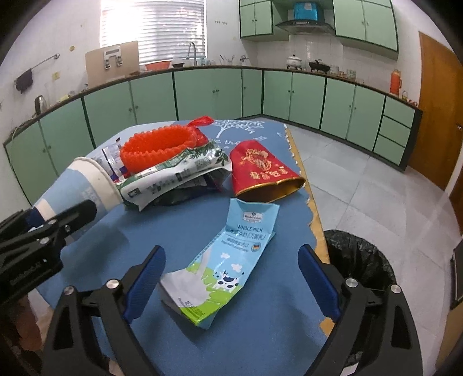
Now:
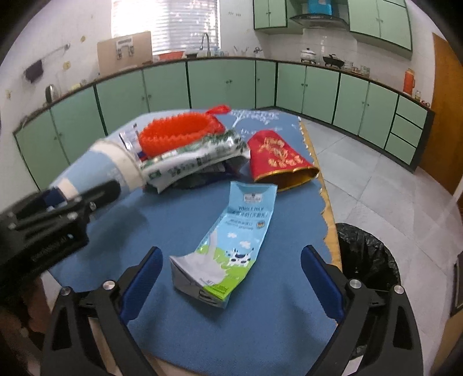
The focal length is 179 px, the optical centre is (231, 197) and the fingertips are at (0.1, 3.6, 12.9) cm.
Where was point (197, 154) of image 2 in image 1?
[176, 169]
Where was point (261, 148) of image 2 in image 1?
[243, 160]
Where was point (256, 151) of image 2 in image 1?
[238, 163]
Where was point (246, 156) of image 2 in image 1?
[228, 168]
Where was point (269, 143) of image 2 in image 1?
[251, 154]
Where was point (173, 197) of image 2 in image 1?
[155, 214]
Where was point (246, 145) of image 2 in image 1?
[227, 157]
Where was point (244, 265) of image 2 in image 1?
[230, 290]
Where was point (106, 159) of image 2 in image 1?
[82, 178]
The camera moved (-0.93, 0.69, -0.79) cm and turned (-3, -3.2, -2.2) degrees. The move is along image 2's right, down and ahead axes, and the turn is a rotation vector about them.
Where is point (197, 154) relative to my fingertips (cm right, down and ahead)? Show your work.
Match in image 1: (176, 169)
Lens distortion: small
Without the rotation = (176, 169) rotated by (3, 3.2, 2.2) degrees = (188, 158)
Disparity in x = 188 - 197 = -9 px, too small to triangulate
Estimated depth ≈ 19.6 cm
Right of the camera ≈ -3.9 cm
Down from the camera ≈ -4.9 cm
From the fingertips = (right, down, depth) - fingertips = (-3.9, -4.9, 19.6) - (0.1, 3.6, 12.9) = (-4.0, -8.5, 6.7) cm
Between the fingers? no
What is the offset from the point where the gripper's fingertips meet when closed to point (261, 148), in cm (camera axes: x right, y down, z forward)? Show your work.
Match in image 1: (243, 160)
Lens distortion: small
Without the rotation = (243, 160) rotated by (3, 3.2, 2.2) degrees = (255, 151)
Disparity in x = 255 - 261 = -6 px, too small to triangulate
Estimated depth ≈ 21.2 cm
Right of the camera ≈ 3.7 cm
Down from the camera ≈ -6.0 cm
From the fingertips = (right, down, depth) - fingertips = (3.7, -6.0, 21.2) - (0.1, 3.6, 12.9) = (3.6, -9.6, 8.3) cm
Between the fingers? no
